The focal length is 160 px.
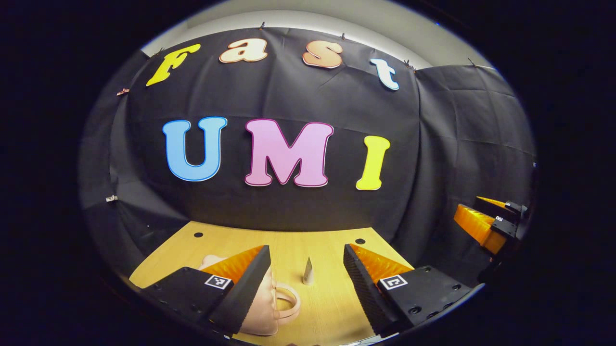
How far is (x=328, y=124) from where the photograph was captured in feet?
2.051

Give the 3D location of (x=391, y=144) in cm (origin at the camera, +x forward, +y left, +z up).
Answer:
(69.2, -43.3, 17.7)

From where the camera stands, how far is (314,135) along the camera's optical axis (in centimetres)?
62.2

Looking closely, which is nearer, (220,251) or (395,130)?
(220,251)

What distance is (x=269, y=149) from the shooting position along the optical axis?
61.4 cm

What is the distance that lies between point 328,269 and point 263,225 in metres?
0.390

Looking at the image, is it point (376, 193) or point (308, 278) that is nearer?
point (308, 278)

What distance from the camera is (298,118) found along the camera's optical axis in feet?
1.984

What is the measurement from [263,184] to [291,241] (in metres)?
0.334

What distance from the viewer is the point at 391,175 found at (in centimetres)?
72.6

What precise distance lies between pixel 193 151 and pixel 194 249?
1.611 feet

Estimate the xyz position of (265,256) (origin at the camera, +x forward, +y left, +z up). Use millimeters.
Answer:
(122, 39, -86)

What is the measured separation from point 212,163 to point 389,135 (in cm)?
85.2

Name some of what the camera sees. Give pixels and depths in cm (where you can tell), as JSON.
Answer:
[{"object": "pale wooden table", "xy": [327, 250], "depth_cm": 62.5}, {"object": "small pink suitcase", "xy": [263, 307]}]

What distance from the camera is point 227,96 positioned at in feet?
1.714

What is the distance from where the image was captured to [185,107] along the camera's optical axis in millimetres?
480

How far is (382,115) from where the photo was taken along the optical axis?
66.0 centimetres
